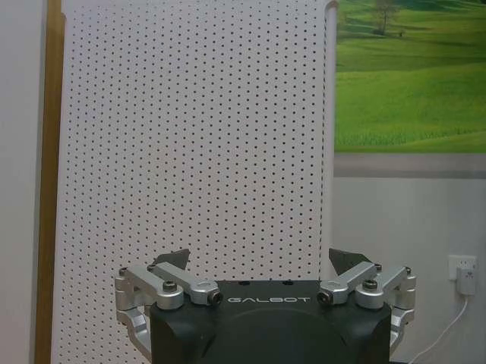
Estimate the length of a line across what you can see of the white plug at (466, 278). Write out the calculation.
Physical size ≈ 8.4 cm
Edge pixels: (466, 268), (466, 294)
Size in pixels = 294 − 268 = 26 px
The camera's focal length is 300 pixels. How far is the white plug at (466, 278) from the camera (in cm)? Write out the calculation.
Distance = focal length × physical size ÷ size in pixels = 300 × 8.4 ÷ 26 = 96.9 cm
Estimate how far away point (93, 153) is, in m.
0.59
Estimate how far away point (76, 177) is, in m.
0.59
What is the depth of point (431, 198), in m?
1.00
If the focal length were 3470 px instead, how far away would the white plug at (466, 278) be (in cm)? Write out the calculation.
Distance = focal length × physical size ÷ size in pixels = 3470 × 8.4 ÷ 26 = 1121.1 cm
